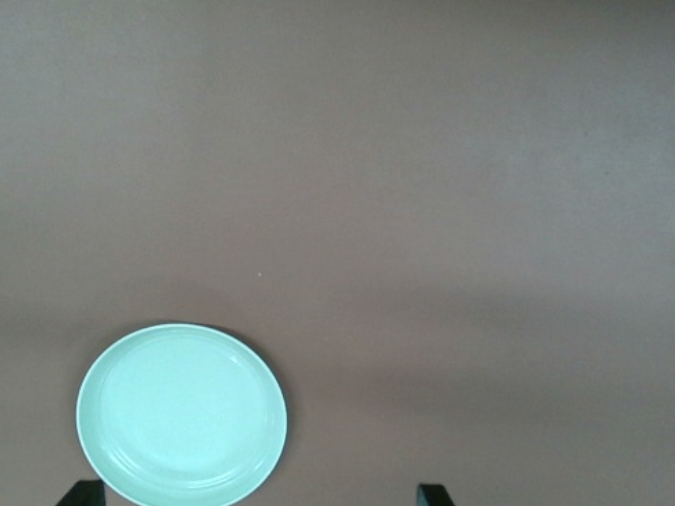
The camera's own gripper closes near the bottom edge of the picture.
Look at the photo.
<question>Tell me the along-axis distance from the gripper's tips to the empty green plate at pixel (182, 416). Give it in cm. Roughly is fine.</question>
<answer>35 centimeters</answer>
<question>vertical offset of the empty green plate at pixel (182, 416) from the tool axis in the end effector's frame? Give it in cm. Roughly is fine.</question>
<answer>9 centimeters down</answer>
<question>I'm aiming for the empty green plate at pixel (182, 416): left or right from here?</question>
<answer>left</answer>
